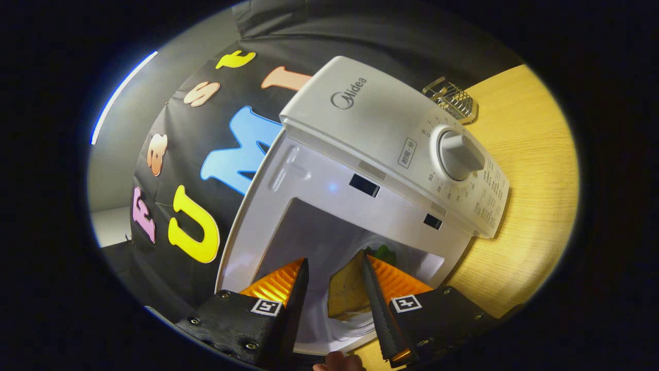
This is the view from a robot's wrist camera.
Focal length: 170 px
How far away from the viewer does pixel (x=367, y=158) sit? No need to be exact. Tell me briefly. 0.09 m from the camera.
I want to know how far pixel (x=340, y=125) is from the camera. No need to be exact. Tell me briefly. 0.09 m or so.
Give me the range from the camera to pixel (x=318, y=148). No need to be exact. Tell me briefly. About 0.10 m.
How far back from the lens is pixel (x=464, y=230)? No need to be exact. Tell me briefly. 0.13 m from the camera.
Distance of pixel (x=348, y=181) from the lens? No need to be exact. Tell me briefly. Estimated at 0.12 m.
